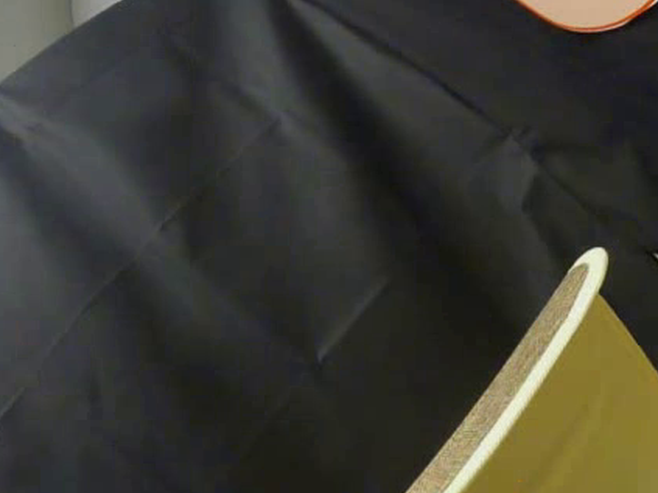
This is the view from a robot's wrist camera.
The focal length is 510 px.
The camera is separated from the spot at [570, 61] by 29in.
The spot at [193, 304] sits 32in from the camera.
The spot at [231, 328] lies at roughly 32in from the camera.
